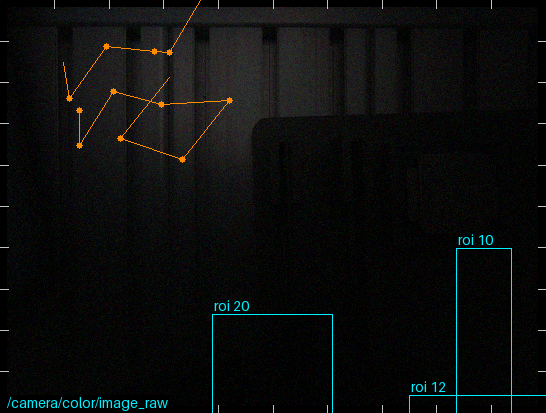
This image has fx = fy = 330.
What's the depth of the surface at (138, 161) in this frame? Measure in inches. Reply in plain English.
Somewhere near 7.6 inches.
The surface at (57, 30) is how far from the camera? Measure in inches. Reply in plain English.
About 7.5 inches from the camera.
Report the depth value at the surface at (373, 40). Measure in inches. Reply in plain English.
Close to 7.6 inches.
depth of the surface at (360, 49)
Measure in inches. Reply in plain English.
Its depth is about 7.6 inches.
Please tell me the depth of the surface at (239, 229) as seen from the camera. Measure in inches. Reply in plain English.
Its depth is about 7.5 inches.
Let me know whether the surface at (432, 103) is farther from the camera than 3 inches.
Yes
